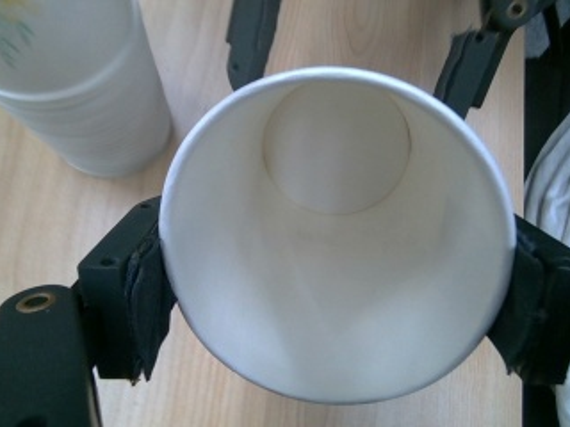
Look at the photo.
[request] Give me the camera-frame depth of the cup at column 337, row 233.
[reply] 0.148 m
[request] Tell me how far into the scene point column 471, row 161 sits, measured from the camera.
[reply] 0.079 m
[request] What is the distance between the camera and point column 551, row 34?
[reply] 0.376 m
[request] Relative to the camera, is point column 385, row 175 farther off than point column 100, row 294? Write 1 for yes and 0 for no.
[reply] 1
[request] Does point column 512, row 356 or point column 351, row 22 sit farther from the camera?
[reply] point column 351, row 22
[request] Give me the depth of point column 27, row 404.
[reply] 0.047 m
